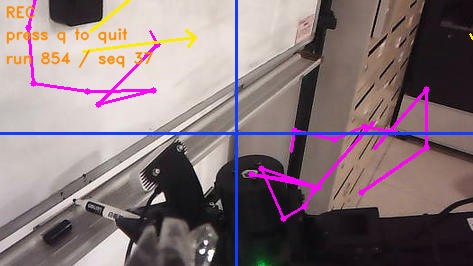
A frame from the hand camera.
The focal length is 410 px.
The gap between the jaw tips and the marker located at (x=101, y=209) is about 441 mm.
